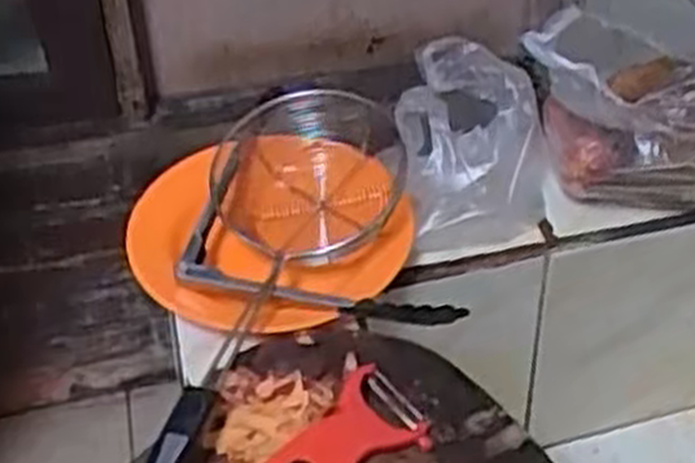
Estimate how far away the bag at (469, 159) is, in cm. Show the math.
Opposite edges: (464, 36), (464, 247)
Actual span ≈ 16.8 cm
Apparent span = 247 − 36 = 211 px
Focal length ≈ 1030 px
Distance from the camera = focal length × actual span / apparent span = 1030 × 16.8 / 211 = 82.0 cm
